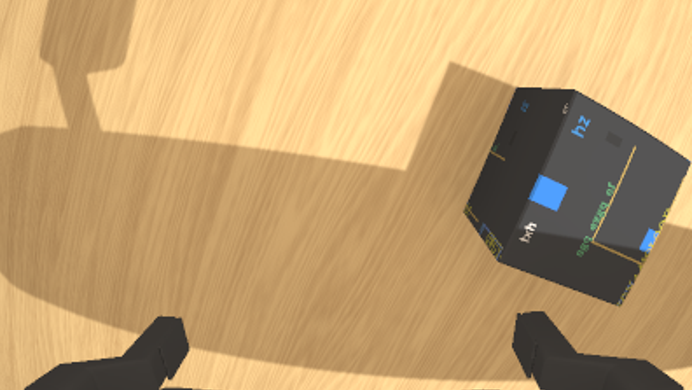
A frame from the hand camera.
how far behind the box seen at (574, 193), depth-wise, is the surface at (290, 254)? around 7.6 cm
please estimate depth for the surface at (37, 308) around 22.4 cm
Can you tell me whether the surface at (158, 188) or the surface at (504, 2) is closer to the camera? the surface at (504, 2)
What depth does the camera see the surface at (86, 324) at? around 22.3 cm
